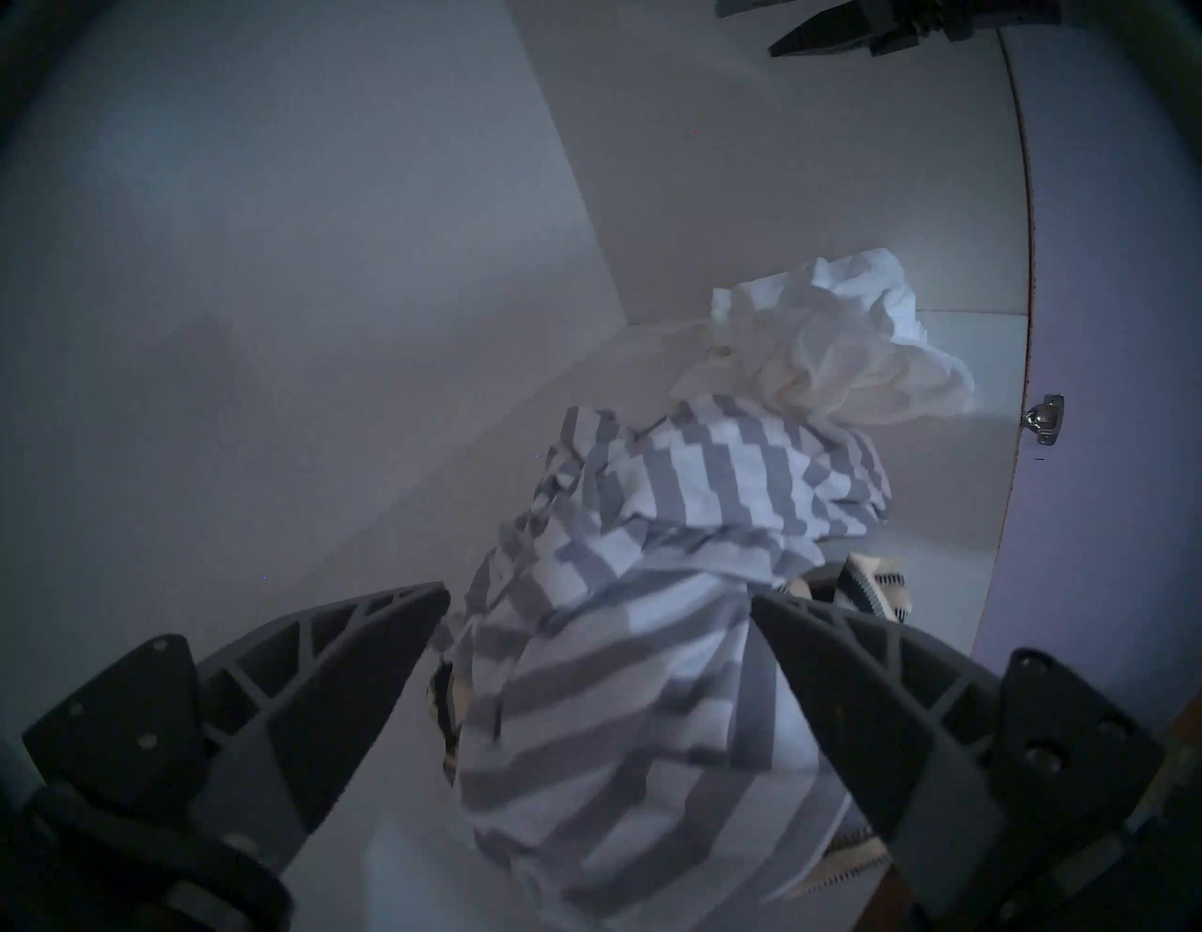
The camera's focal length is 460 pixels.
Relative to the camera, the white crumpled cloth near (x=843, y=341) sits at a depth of 31.4 cm.
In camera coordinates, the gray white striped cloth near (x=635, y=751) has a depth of 14.0 cm.
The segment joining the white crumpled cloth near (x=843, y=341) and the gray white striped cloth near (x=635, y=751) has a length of 30.0 cm.
